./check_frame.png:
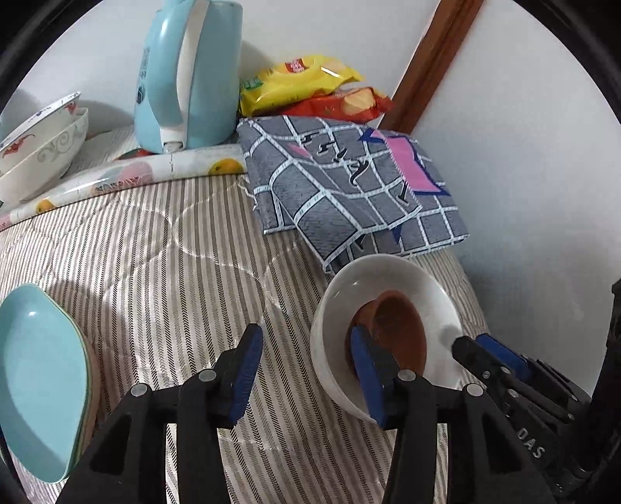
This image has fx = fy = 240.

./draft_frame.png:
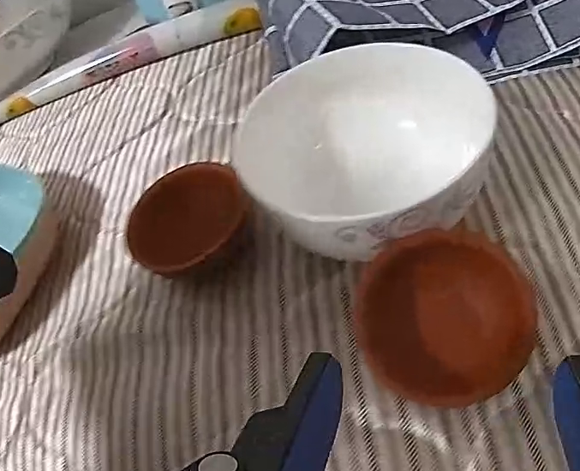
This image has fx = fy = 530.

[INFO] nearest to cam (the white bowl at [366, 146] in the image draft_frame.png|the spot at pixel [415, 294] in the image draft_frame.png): the spot at pixel [415, 294] in the image draft_frame.png
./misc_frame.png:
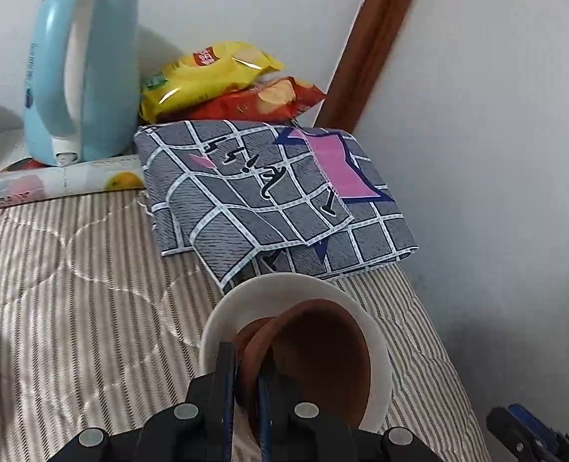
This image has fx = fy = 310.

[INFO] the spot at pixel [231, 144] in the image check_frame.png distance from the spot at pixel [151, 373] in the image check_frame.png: 0.24 m
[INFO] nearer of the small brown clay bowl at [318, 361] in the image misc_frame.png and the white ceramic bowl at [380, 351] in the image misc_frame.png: the small brown clay bowl
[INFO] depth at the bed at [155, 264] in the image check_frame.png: 0.18 m
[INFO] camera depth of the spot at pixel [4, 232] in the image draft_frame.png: 0.35 m
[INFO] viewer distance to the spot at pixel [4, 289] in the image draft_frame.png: 0.18 m
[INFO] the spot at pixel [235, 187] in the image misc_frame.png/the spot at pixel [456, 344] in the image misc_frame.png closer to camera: the spot at pixel [235, 187] in the image misc_frame.png
